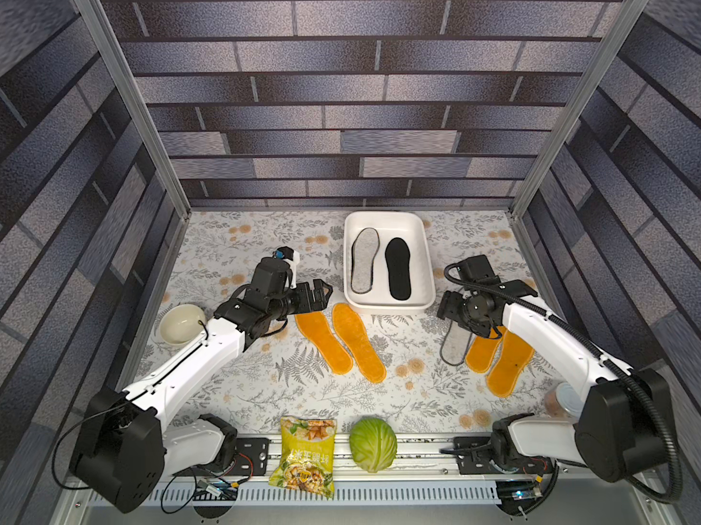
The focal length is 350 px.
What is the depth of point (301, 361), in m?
0.89
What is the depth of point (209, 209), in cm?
125.2
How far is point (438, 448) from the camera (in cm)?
77.5
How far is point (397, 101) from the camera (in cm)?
97.9
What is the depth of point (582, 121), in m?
0.96
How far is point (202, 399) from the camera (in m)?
0.83
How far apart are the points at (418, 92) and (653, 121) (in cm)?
51.8
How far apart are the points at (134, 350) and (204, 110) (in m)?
0.70
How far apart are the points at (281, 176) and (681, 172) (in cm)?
98.9
